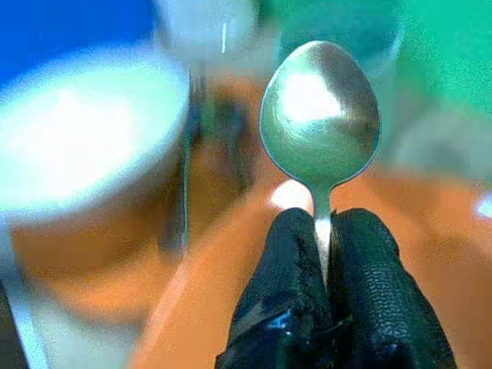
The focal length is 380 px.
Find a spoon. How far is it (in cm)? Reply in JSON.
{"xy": [318, 115], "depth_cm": 12.6}
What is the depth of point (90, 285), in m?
0.21
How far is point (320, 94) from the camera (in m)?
0.13
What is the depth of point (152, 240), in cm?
22.3
